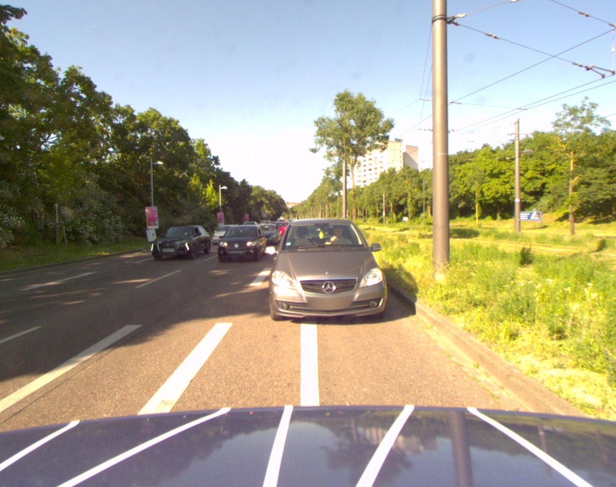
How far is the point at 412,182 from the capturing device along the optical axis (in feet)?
172

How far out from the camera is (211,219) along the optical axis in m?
48.4

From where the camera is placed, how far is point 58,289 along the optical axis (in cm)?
943

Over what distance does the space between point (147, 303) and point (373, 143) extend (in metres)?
13.9

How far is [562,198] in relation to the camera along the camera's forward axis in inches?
1500

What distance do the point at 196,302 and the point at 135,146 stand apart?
80.4 ft

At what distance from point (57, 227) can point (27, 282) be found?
971 centimetres

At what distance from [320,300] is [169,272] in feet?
28.1

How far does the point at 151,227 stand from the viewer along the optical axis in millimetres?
25406

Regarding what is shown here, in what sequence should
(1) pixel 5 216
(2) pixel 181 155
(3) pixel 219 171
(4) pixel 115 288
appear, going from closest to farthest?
1. (4) pixel 115 288
2. (1) pixel 5 216
3. (2) pixel 181 155
4. (3) pixel 219 171

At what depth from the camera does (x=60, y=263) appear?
48.4 ft

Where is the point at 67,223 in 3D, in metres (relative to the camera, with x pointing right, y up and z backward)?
(-14.06, 1.19, -19.98)

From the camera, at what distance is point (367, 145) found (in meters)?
20.5

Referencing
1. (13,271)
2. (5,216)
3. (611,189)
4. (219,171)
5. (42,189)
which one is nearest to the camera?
(13,271)

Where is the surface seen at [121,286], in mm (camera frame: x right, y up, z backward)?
(-5201, -1186, -9625)

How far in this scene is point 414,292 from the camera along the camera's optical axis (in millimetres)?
7238

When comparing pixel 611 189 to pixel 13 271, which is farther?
pixel 611 189

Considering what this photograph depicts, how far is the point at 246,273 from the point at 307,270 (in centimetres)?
678

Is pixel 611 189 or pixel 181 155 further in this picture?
pixel 611 189

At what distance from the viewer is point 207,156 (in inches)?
2144

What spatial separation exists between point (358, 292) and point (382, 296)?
1.24ft

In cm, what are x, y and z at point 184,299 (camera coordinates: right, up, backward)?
(-279, -124, -788)

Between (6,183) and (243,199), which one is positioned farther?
(243,199)
